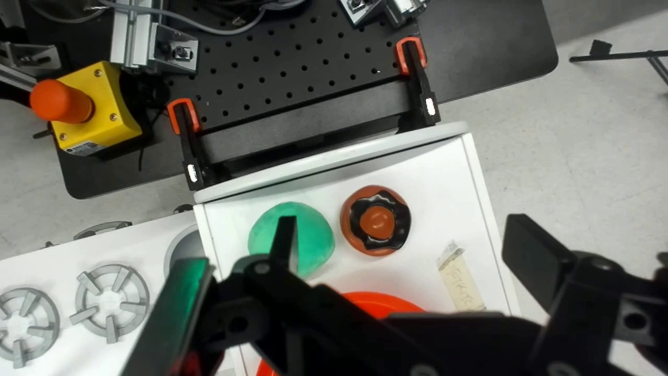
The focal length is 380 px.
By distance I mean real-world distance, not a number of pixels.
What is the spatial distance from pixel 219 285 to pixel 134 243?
699 millimetres

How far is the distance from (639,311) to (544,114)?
1249mm

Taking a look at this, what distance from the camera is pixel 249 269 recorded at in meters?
0.11

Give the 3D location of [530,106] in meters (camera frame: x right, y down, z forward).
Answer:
(0.615, -0.252, 1.193)

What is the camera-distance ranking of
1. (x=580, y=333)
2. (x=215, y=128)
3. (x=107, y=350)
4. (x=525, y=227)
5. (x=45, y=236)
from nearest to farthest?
(x=580, y=333) → (x=525, y=227) → (x=215, y=128) → (x=107, y=350) → (x=45, y=236)

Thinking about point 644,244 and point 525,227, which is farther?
point 644,244

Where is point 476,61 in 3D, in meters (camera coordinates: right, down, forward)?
(0.170, -0.150, 0.455)

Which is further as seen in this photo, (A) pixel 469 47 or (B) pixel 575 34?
(B) pixel 575 34

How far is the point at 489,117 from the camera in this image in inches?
46.91

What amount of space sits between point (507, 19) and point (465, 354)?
0.48 metres

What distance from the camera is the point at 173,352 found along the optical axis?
82 millimetres

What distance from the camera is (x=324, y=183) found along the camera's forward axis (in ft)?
1.13

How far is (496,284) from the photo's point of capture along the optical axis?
1.116 feet

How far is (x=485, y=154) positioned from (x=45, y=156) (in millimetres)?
1356

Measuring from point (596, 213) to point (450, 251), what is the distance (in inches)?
43.41

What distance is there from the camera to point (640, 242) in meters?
1.18

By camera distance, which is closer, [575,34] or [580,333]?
[580,333]

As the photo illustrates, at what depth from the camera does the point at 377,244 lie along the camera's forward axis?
0.32 m

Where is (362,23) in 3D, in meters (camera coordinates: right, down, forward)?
(0.034, -0.190, 0.442)

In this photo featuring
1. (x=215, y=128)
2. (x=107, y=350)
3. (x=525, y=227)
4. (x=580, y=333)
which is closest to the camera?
(x=580, y=333)

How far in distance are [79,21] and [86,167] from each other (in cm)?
17.3

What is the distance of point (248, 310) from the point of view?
114 mm

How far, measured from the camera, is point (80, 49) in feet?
1.49
